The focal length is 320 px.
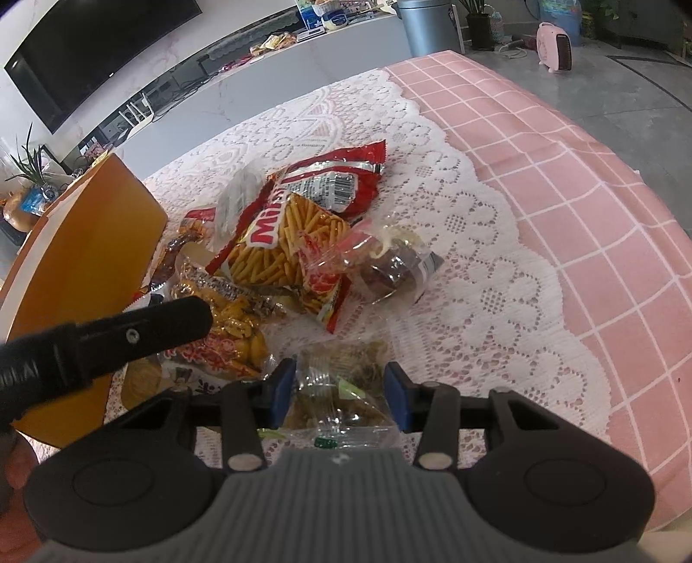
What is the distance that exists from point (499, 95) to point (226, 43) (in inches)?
68.36

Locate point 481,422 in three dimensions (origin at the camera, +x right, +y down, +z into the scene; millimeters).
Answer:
(41, 38, 83)

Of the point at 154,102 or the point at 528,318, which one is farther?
the point at 154,102

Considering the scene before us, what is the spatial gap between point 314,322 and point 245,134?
350mm

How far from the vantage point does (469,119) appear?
27.4cm

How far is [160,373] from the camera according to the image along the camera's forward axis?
0.553 feet

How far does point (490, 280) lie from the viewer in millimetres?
180

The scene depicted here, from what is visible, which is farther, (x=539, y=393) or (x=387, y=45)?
(x=387, y=45)

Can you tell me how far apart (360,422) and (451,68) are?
0.461 metres

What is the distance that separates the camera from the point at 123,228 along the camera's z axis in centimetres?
28.3

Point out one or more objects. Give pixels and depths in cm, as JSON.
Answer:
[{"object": "pink checked tablecloth", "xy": [584, 182], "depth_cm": 18.8}]

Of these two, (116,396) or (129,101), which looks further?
(129,101)

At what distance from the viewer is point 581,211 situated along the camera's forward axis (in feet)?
0.592

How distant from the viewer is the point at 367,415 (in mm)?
131

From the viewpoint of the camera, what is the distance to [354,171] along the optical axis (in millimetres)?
244

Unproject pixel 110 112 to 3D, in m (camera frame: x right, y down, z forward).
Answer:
(-1.400, -1.086, 1.365)

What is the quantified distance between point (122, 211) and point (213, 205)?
106 mm

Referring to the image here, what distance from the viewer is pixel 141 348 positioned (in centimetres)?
9.4
